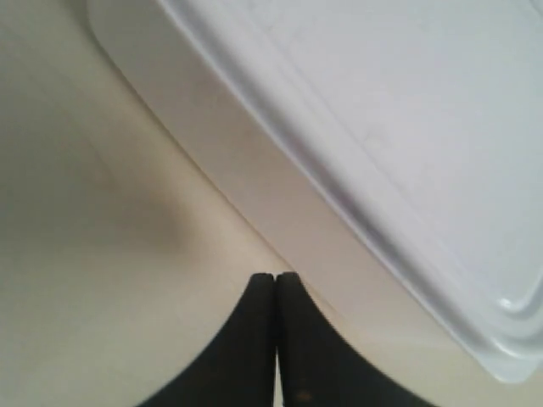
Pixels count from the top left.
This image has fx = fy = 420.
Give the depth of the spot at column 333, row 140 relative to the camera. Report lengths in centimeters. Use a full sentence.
From the lens, the spot at column 333, row 140 is about 10.1 centimeters away.
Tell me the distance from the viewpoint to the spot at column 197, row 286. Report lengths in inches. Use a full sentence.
Looking through the camera, the spot at column 197, row 286 is about 5.4 inches away.
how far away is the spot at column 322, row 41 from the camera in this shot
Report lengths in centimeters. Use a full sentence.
In camera coordinates, the spot at column 322, row 41 has a depth of 10.8 centimeters.
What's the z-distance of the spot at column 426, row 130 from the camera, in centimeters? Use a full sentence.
In camera coordinates, the spot at column 426, row 130 has a depth of 11.6 centimeters.
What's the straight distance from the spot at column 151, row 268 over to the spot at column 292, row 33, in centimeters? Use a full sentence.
In the real scene, the spot at column 151, row 268 and the spot at column 292, row 33 are separated by 8.3 centimeters, point to point.
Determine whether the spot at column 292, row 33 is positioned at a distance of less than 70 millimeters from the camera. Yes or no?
No.
